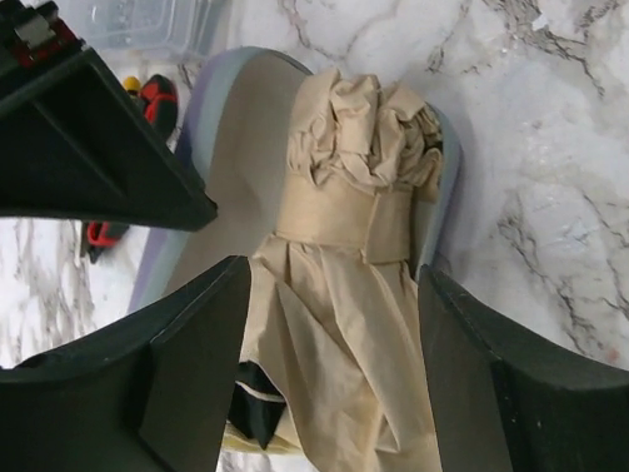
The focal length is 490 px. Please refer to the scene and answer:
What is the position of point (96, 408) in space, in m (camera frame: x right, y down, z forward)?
(-0.027, 0.022, 0.064)

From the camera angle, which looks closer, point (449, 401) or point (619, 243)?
point (449, 401)

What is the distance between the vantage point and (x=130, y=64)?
40.5 centimetres

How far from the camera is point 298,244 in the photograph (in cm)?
20.3

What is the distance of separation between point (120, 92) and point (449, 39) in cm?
15.3

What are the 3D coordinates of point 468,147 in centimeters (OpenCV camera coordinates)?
(7.3, -4.2, 22.5)

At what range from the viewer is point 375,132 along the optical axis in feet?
0.628

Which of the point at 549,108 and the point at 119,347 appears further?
the point at 549,108

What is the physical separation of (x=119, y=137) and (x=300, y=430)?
12.6cm

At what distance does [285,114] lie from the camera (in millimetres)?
218

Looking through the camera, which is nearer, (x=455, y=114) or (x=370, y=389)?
(x=370, y=389)

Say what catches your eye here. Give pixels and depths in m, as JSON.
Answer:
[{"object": "red-and-white fitting", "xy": [38, 31], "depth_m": 0.154}]

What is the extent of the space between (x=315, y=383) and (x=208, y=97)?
120 millimetres

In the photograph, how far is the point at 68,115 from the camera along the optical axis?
0.172 m

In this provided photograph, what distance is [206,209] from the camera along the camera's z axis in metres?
0.196

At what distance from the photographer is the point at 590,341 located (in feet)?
0.625

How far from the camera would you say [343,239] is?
19.9 cm

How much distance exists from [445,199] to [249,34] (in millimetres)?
189
